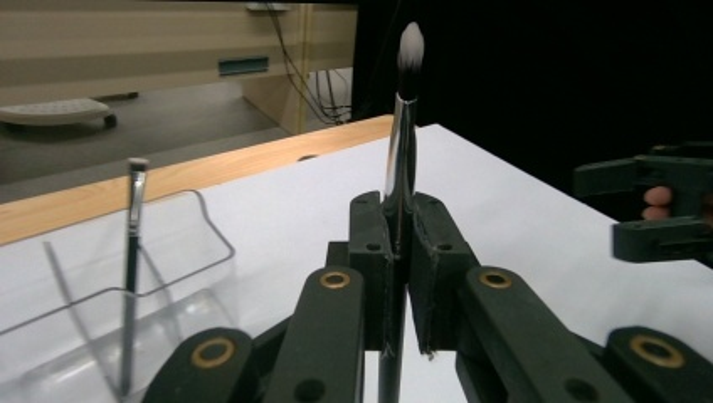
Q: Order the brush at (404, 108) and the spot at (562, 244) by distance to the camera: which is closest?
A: The brush at (404, 108).
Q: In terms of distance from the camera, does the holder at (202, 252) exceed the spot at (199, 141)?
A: No.
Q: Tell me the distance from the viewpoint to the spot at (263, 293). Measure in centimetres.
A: 31.3 centimetres.
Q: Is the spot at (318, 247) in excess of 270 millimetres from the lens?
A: Yes.
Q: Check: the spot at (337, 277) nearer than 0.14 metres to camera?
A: Yes.
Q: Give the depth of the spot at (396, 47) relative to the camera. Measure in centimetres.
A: 141.9 centimetres.
